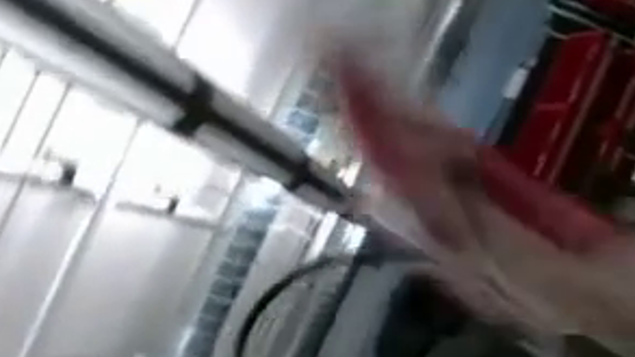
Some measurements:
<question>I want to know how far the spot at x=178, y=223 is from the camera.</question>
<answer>Roughly 418.9 cm</answer>
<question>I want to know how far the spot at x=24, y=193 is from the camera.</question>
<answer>Roughly 304.3 cm</answer>
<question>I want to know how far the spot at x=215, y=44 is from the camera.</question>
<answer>Roughly 357.7 cm</answer>
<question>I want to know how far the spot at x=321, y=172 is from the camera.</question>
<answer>Roughly 364.7 cm</answer>
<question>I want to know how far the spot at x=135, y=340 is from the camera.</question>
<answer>Roughly 420.7 cm</answer>
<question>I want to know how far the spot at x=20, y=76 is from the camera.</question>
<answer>Roughly 279.4 cm</answer>
